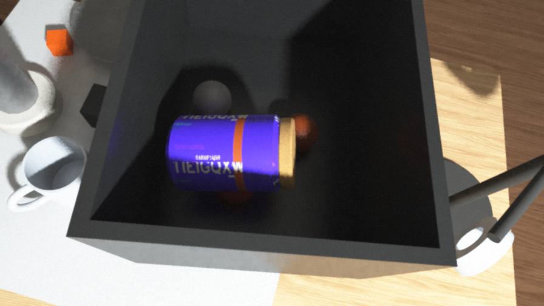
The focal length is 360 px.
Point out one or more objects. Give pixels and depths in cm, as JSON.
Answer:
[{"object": "mug", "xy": [51, 173], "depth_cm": 47.4}, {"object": "jar", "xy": [232, 153], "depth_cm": 36.9}, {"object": "block", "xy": [59, 42], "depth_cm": 53.6}]

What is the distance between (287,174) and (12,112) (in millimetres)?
384

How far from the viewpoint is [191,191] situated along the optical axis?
0.501 m

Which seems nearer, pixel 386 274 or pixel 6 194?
pixel 386 274

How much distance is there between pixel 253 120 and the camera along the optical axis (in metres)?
0.385

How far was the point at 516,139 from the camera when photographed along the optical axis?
1.681 metres

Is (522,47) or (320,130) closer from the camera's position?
(320,130)

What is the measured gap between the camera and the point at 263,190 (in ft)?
1.292

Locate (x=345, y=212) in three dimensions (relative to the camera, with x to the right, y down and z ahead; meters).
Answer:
(0.106, 0.087, 0.516)

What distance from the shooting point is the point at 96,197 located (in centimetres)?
27.4

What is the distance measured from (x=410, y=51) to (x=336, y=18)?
222 millimetres

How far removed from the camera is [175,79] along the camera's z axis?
0.529 m

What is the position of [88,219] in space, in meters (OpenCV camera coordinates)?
(-0.136, 0.049, 0.264)

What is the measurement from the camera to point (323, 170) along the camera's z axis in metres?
0.536

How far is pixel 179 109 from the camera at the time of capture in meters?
0.545

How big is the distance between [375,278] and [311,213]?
0.402ft

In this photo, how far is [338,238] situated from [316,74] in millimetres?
272

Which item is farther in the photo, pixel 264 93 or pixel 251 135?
pixel 264 93
